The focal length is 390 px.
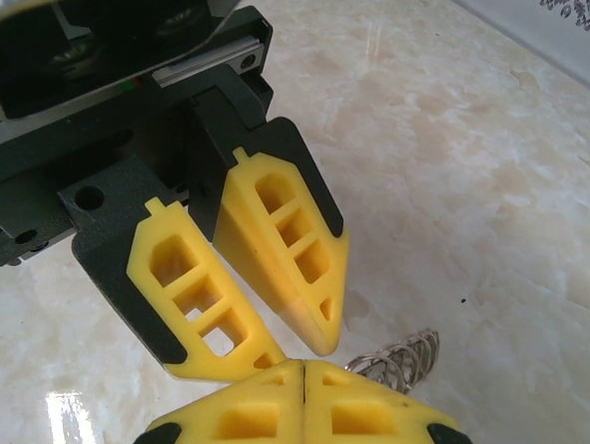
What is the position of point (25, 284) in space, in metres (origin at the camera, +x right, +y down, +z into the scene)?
(-0.219, 0.051, 0.319)

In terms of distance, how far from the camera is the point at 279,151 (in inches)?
4.53

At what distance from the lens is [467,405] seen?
266 mm

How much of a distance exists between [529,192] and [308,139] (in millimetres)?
229

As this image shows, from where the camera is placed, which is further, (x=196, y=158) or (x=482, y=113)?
(x=482, y=113)

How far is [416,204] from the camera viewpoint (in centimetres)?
37.2

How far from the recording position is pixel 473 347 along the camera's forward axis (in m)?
0.290

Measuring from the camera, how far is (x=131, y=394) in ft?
0.884

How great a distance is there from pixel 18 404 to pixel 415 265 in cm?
31.2

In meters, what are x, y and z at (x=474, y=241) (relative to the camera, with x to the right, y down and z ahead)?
(0.161, 0.017, 0.347)

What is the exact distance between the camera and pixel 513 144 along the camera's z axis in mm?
423

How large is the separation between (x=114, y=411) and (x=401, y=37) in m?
0.554

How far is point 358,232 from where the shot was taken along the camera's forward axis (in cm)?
35.3

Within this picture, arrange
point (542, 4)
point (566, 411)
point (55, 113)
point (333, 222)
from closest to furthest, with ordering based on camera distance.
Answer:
1. point (55, 113)
2. point (333, 222)
3. point (566, 411)
4. point (542, 4)

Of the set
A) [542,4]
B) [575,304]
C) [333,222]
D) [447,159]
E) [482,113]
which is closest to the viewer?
[333,222]

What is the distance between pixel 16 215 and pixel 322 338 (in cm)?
8.7

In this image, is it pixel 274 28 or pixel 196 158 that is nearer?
pixel 196 158

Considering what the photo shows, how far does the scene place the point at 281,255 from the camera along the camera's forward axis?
111 mm

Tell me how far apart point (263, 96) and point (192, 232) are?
6.8cm

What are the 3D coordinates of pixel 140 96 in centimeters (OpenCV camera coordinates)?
(-4.0, -3.3, 10.3)

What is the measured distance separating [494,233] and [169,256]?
1.077 feet

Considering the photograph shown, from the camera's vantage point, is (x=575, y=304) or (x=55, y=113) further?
(x=575, y=304)

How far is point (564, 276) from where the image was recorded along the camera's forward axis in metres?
0.326
